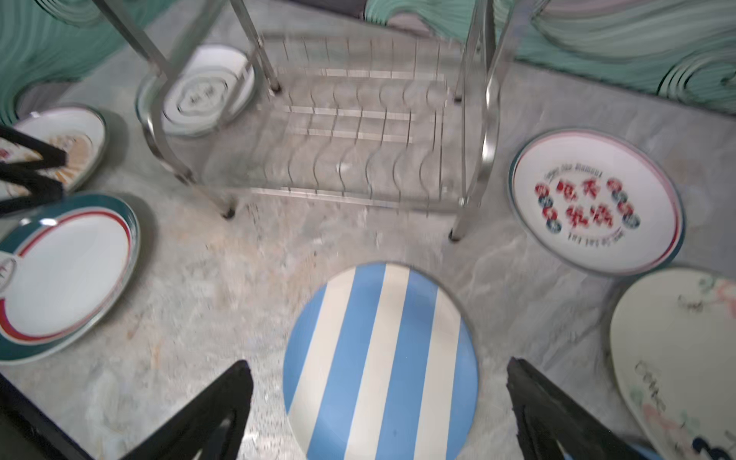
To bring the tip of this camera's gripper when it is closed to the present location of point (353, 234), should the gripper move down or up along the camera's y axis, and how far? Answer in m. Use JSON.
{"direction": "up", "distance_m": 0.041}

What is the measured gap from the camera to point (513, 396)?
0.259 ft

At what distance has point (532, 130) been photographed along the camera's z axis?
39.2cm

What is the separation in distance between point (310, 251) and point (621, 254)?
1.218ft

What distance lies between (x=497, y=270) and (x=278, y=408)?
282 mm

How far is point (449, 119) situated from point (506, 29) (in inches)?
8.93

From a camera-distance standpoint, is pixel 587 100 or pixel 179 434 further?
pixel 587 100

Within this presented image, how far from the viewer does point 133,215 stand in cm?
33.9

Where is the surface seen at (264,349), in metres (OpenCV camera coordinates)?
(-0.129, 0.129, 0.290)

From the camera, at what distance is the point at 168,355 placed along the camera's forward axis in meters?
0.293

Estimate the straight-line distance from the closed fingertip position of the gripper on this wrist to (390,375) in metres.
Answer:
0.205

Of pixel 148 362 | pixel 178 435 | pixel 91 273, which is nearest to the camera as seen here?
pixel 178 435

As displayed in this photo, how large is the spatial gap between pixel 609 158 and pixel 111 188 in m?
0.716

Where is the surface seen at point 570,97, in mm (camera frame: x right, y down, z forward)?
(307, -193, 414)

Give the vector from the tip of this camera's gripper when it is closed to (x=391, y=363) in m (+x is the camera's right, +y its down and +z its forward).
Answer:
(0.015, 0.088, 0.184)

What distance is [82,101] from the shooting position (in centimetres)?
46.6

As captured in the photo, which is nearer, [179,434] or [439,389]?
[179,434]

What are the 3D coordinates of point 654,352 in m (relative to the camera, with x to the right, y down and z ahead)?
(0.282, 0.121, 0.264)

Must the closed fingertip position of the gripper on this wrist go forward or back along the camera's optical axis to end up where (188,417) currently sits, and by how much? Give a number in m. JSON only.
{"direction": "back", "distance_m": 0.029}

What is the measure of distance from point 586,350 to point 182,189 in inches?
21.60

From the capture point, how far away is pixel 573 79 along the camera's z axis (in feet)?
1.406

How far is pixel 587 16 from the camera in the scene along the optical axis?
0.402 metres

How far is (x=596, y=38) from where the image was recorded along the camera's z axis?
1.367 feet

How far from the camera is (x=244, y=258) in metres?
0.334

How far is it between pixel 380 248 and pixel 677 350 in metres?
0.325

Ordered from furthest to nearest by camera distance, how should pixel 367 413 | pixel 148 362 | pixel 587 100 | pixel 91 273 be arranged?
1. pixel 587 100
2. pixel 91 273
3. pixel 148 362
4. pixel 367 413

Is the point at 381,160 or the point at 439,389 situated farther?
the point at 381,160
